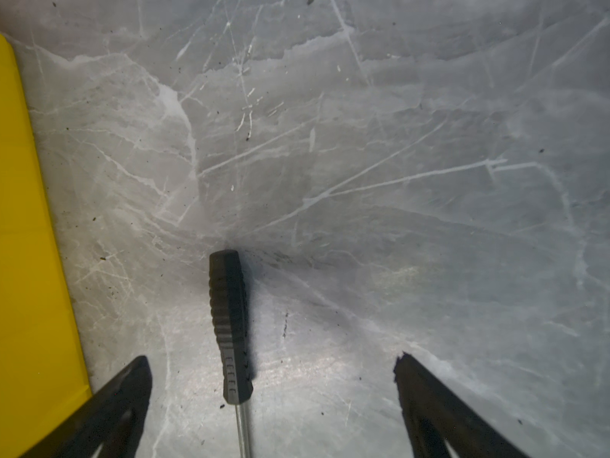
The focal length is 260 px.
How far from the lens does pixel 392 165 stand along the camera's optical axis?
138 mm

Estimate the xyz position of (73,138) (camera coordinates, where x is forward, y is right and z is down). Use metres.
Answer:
(0.135, -0.138, -0.050)

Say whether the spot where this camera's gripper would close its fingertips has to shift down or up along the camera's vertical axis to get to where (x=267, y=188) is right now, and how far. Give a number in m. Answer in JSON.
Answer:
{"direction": "up", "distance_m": 0.069}

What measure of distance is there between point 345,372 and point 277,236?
78 millimetres

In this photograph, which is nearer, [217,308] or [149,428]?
[217,308]

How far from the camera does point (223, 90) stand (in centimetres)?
13.5

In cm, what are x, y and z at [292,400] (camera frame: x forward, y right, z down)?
(14.5, -0.8, 8.9)

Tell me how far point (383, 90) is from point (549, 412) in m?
0.171

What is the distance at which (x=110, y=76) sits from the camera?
0.439ft

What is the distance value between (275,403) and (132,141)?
0.162 metres

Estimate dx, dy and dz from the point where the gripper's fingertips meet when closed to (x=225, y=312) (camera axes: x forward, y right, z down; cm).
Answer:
(3.1, -2.7, -0.9)

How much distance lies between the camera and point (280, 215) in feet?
0.456

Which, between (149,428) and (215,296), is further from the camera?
(149,428)

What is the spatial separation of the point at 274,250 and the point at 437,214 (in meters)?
0.085

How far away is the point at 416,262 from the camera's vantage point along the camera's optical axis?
0.141 metres

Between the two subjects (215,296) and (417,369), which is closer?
(417,369)

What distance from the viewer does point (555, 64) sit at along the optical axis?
0.135 meters

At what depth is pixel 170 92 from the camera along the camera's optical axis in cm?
13.5

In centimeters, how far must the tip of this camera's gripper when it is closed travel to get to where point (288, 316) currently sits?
4.8

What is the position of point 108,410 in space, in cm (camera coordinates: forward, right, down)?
(6.6, -5.5, 4.7)

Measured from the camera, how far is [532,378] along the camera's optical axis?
0.144m

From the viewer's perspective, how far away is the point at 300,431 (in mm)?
146

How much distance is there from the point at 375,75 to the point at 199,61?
0.094 m

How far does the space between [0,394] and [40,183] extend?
0.336 ft

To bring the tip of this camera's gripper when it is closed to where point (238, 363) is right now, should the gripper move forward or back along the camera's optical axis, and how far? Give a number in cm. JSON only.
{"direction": "forward", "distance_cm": 3.6}
